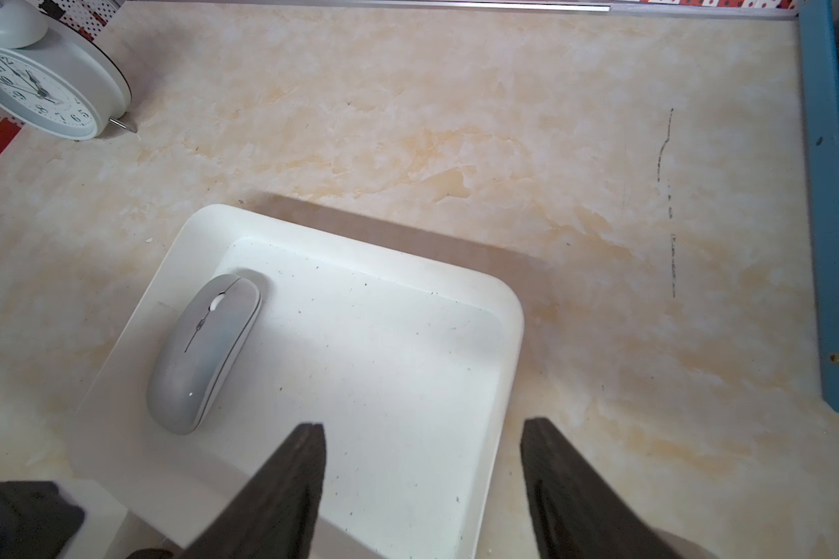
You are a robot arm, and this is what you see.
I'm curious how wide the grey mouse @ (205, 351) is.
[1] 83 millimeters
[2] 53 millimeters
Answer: 2
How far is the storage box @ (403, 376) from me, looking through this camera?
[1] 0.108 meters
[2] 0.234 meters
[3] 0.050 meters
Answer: 2
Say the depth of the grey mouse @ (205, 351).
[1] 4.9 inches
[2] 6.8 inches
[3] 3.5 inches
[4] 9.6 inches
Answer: 4
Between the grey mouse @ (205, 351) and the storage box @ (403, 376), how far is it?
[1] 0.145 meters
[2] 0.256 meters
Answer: 1
